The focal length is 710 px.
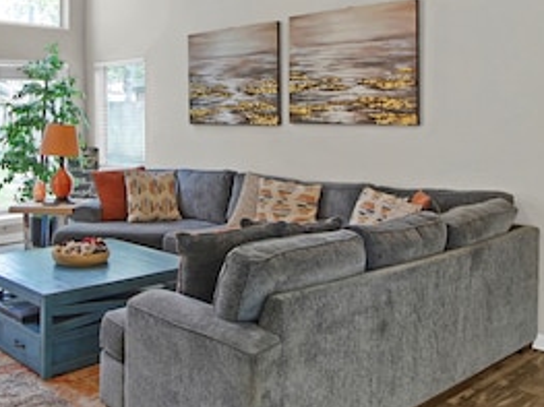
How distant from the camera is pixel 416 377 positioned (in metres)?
3.17

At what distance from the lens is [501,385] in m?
3.78

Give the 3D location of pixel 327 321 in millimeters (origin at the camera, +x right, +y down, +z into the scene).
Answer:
(198, 434, 2652)

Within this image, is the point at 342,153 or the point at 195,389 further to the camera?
the point at 342,153

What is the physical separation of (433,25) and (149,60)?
10.5ft

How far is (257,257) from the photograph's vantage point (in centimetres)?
251

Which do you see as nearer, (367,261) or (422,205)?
(367,261)

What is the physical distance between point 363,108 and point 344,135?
272mm

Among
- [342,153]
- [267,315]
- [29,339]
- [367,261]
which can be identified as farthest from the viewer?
[342,153]

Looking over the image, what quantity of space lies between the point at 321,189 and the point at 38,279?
7.23 ft

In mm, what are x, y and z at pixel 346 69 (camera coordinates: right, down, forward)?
(527, -981, 5183)

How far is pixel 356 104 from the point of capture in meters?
5.15

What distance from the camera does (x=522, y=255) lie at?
4.05 metres

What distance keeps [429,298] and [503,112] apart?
1.72 m

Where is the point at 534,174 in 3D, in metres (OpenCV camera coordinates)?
(1.53, -0.17, 4.31)

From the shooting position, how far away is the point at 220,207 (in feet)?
19.3

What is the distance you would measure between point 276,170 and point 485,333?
8.25 ft

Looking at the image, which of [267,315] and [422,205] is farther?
[422,205]

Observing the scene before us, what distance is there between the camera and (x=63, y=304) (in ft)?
11.8

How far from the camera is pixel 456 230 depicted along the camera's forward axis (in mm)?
3497

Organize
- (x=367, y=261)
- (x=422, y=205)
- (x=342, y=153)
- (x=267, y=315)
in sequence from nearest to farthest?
1. (x=267, y=315)
2. (x=367, y=261)
3. (x=422, y=205)
4. (x=342, y=153)

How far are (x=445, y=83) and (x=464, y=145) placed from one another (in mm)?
422

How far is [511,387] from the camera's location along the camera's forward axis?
12.3 feet
